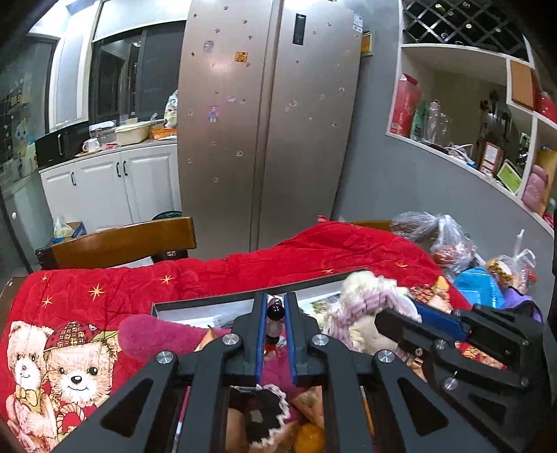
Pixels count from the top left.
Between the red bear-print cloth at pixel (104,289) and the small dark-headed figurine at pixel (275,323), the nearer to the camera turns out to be the small dark-headed figurine.
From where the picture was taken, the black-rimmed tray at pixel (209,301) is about 25 centimeters away.
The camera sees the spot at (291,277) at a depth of 34 centimeters.
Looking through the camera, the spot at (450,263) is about 38 centimeters away.
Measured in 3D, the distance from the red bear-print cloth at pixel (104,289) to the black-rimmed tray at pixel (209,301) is 20 centimeters.
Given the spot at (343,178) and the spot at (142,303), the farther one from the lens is the spot at (343,178).
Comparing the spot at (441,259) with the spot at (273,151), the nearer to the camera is the spot at (441,259).
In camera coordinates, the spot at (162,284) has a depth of 29 centimeters.
